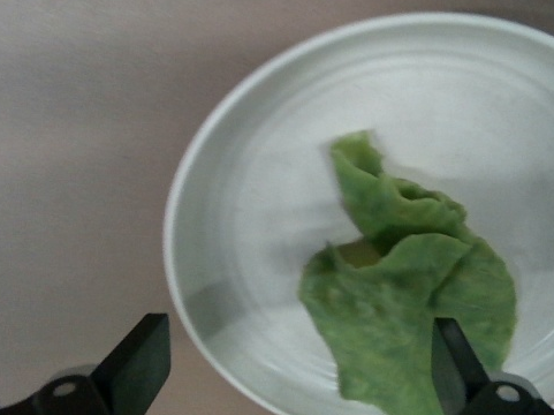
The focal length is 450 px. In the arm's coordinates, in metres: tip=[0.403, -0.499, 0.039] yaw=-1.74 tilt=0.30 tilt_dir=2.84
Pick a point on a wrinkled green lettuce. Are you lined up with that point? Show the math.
Wrinkled green lettuce: at (407, 286)
Where the gripper would land: (309, 279)
Offset right in the picture ~ 0.042 m
Offset up in the picture ~ 0.006 m
Picture right, in the arm's axes = (cos(yaw), sin(yaw)) = (cos(-1.74), sin(-1.74)) = (-0.168, -0.986)
Picture up, in the arm's axes = (-sin(yaw), cos(yaw)) = (0.986, -0.168)
Move = offset right * picture right + offset up * picture up = 0.042 * (-0.168, -0.986) + 0.006 * (0.986, -0.168) = (-0.001, -0.042) m
Goal = tip + move = (0.403, -0.499) + (-0.001, -0.042) = (0.402, -0.541) m
Length of the move = sqrt((-0.001)**2 + (-0.042)**2) = 0.042 m
Lined up (within 0.02 m)? 0.042 >= 0.02, so no
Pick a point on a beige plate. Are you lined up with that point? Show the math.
Beige plate: at (532, 142)
Where the gripper would land: (309, 279)
Offset right in the picture ~ 0.089 m
Offset up in the picture ~ 0.064 m
Picture right, in the arm's axes = (cos(yaw), sin(yaw)) = (cos(-1.74), sin(-1.74)) = (-0.168, -0.986)
Picture up, in the arm's axes = (-sin(yaw), cos(yaw)) = (0.986, -0.168)
Move = offset right * picture right + offset up * picture up = 0.089 * (-0.168, -0.986) + 0.064 * (0.986, -0.168) = (0.048, -0.099) m
Goal = tip + move = (0.403, -0.499) + (0.048, -0.099) = (0.451, -0.598) m
Length of the move = sqrt(0.048**2 + (-0.099)**2) = 0.110 m
Lined up (within 0.02 m)? 0.110 >= 0.02, so no
